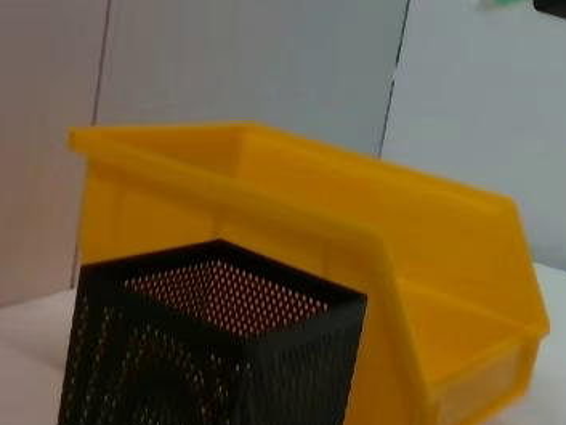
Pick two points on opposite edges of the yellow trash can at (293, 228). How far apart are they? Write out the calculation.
Real span ≈ 23.3 cm
Endpoints: (177, 125), (497, 409)
Span in the image = sqrt((497 - 177)^2 + (409 - 125)^2) = 428 px
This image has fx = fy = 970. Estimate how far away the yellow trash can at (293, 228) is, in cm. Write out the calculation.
Depth = focal length * real span / span in the image = 970 * 23.3 / 428 = 52.8 cm
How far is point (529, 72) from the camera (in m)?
0.91
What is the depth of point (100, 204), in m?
0.49
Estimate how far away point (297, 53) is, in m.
0.79
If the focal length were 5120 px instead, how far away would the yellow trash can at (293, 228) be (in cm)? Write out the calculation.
Depth = focal length * real span / span in the image = 5120 * 23.3 / 428 = 278.7 cm
